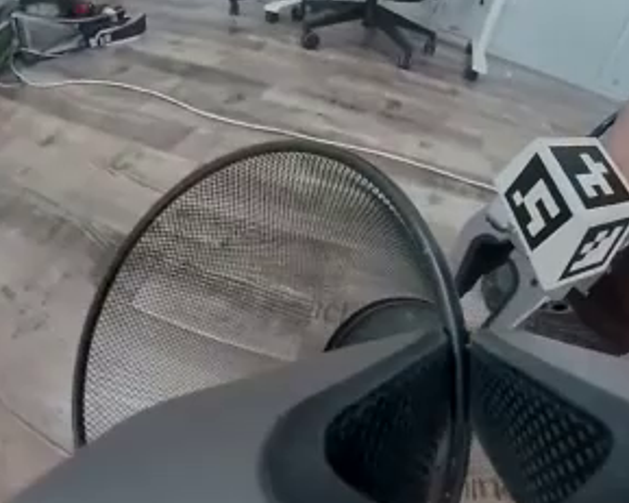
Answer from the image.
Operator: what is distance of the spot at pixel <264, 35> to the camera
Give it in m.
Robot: Somewhere near 1.144 metres.
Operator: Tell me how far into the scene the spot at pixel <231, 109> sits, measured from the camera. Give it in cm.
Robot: I'd estimate 79.2 centimetres.
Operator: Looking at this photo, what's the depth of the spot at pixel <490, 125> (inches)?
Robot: About 33.3 inches.
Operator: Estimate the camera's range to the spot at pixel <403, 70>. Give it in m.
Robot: It's roughly 1.048 metres from the lens.
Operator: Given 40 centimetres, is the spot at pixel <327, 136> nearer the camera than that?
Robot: No
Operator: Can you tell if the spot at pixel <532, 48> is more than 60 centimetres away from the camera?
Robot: Yes
